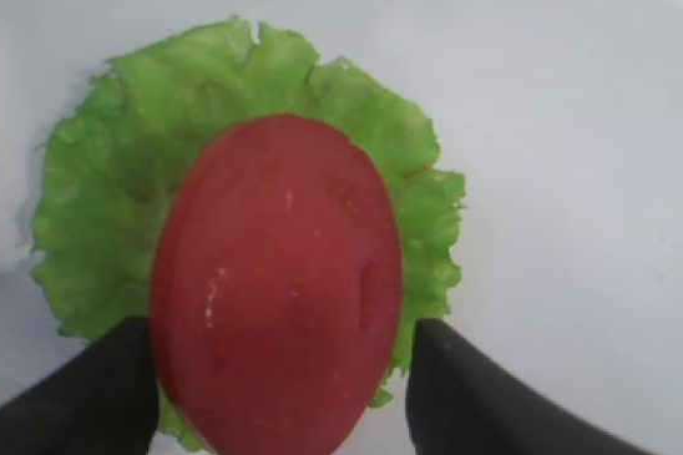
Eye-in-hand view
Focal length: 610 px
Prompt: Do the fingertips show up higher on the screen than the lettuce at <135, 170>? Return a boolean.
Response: False.

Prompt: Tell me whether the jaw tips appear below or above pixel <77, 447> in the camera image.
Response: The jaw tips appear above pixel <77, 447> in the camera image.

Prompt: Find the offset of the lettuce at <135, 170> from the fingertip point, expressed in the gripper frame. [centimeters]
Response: Looks like 4.1 cm to the left, 2.5 cm up and 5.6 cm forward.

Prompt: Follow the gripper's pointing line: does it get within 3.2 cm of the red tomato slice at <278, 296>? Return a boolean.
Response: true

